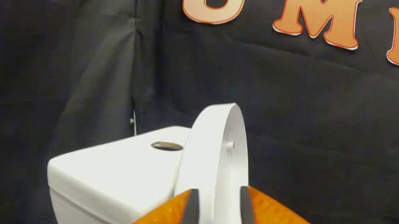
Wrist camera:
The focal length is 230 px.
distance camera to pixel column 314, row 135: 90 cm
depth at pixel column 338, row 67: 85 cm
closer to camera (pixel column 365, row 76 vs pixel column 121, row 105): pixel column 365, row 76
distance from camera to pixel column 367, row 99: 81 cm
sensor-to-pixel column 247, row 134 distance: 100 cm
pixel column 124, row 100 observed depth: 108 cm
